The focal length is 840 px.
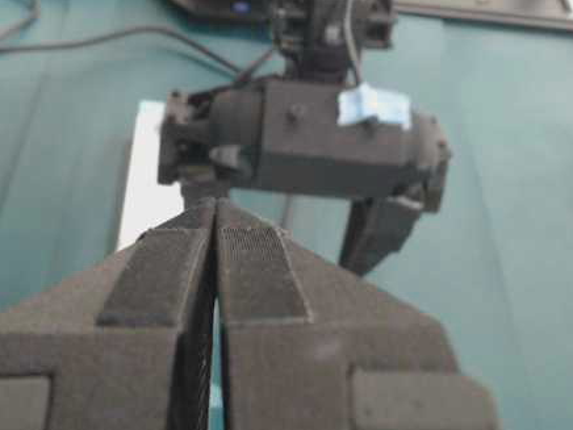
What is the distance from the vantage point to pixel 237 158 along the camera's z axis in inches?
14.54

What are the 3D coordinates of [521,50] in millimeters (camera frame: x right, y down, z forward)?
(211, -148, 762)

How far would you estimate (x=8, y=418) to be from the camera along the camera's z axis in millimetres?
70

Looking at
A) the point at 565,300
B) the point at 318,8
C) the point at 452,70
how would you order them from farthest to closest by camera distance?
the point at 452,70, the point at 565,300, the point at 318,8

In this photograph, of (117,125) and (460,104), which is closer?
(117,125)

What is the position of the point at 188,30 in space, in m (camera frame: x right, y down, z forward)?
(-0.084, -0.158, 0.713)

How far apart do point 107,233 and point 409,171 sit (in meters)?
0.244

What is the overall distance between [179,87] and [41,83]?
10.8cm

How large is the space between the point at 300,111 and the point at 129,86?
32.2 cm

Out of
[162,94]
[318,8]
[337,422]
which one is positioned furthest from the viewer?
[162,94]

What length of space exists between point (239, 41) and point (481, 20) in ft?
0.766

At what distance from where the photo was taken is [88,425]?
7.0cm

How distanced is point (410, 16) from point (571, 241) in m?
0.278

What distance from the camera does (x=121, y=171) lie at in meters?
0.586

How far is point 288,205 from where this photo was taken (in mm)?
570

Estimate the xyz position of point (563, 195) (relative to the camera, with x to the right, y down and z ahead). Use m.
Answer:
(0.205, -0.015, 0.634)

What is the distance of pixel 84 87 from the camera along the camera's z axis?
64.4 cm

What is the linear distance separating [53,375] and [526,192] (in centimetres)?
58.8

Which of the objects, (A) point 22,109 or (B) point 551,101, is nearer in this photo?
(A) point 22,109

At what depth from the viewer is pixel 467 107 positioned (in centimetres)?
69.2

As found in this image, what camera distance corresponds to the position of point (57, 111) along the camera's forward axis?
62.1 centimetres

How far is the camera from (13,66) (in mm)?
655

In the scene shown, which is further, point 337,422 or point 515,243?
point 515,243
